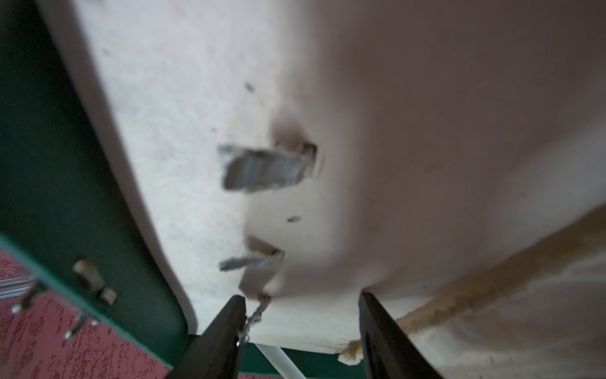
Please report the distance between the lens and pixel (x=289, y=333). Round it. approximately 5 inches
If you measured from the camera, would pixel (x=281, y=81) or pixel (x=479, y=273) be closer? pixel (x=281, y=81)
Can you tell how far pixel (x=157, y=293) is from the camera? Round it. approximately 3 inches
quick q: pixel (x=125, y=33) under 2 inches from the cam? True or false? true
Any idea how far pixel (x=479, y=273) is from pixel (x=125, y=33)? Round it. approximately 5 inches
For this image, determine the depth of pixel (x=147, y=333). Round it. approximately 4 inches
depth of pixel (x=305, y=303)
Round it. approximately 4 inches
